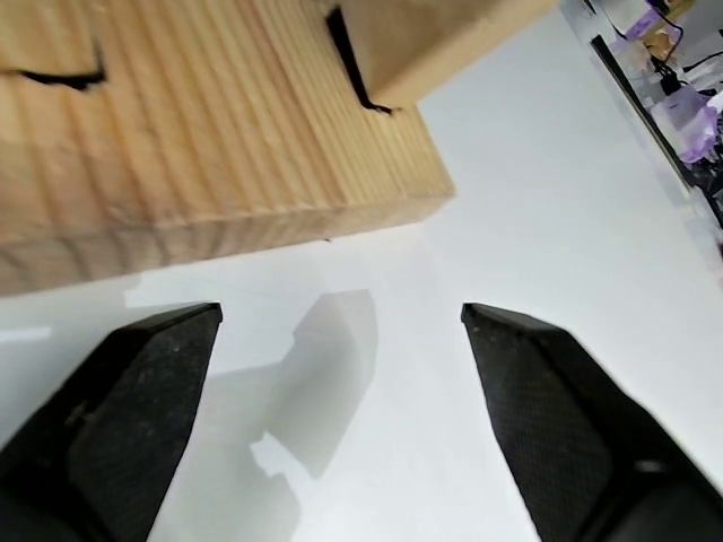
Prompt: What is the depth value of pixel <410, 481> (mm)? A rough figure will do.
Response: 120mm

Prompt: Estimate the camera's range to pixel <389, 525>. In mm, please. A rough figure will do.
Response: 112mm

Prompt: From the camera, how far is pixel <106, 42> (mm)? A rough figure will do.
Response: 93mm

